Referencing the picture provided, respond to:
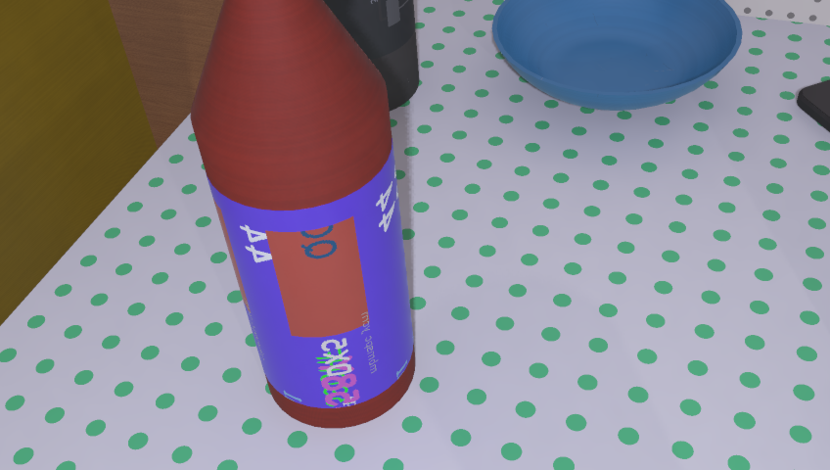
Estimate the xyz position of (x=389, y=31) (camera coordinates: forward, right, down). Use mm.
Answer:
(525, -15, -118)

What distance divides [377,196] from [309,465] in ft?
0.424

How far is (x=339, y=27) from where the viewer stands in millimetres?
297

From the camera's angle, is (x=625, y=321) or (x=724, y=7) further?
(x=724, y=7)

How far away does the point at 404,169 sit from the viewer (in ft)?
1.699

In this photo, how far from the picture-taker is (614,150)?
0.518 meters

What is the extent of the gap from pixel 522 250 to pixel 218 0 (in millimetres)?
1771

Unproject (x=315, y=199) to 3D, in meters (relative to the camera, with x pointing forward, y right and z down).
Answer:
(0.304, -0.033, -0.012)

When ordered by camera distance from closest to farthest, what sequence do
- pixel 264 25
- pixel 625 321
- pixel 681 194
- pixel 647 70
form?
pixel 264 25
pixel 625 321
pixel 681 194
pixel 647 70

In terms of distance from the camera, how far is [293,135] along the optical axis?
0.289 meters

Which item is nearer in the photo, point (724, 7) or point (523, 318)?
point (523, 318)

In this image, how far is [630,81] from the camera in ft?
1.833

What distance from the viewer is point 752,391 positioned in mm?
392

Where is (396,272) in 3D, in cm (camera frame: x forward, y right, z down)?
(35.7, -0.7, 1.5)

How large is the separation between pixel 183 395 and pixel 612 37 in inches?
14.23

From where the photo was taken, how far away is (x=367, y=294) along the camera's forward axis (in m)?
0.344

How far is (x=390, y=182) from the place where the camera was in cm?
32.8

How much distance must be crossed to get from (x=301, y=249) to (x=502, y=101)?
0.899 ft

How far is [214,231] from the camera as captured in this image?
49.1cm

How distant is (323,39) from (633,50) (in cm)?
34.6

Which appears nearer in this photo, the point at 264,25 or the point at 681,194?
the point at 264,25

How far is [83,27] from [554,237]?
1.772 ft

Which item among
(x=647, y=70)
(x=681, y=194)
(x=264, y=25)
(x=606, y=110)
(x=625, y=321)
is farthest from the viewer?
(x=647, y=70)
